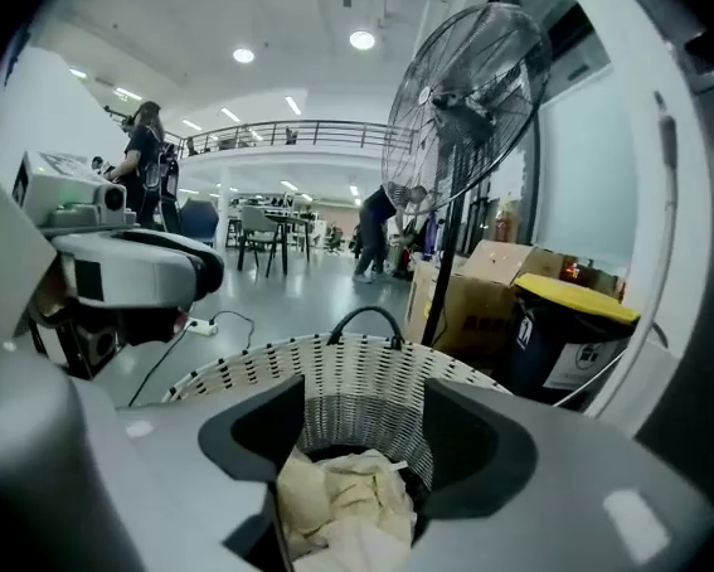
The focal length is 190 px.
What's the camera depth reading for the spot at (460, 135)?
(1) 0.448 m (2) 0.652 m (3) 0.212 m (4) 0.308 m
1
What's the camera depth reading for the spot at (315, 119)?
(1) 4.091 m (2) 7.874 m
1
What's the camera depth reading for the spot at (272, 372)?
(1) 0.490 m (2) 1.417 m (3) 0.833 m (4) 0.288 m
4
What's the camera depth reading for the spot at (393, 418)?
(1) 0.351 m (2) 0.088 m (3) 0.700 m (4) 0.176 m
1
What's the camera depth reading for the spot at (237, 360)?
(1) 2.441 m (2) 0.532 m (3) 0.249 m (4) 1.140 m
3
What's the camera depth reading for the spot at (311, 353)?
(1) 0.330 m (2) 0.189 m
1
